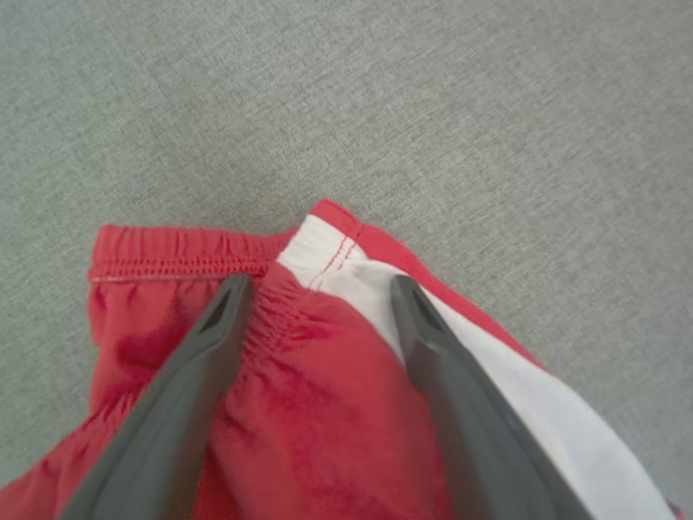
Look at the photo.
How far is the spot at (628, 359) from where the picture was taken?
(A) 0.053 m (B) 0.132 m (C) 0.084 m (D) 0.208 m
B
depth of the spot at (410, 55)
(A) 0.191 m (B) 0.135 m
B
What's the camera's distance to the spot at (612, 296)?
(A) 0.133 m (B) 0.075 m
A
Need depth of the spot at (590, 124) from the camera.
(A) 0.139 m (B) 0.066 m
A
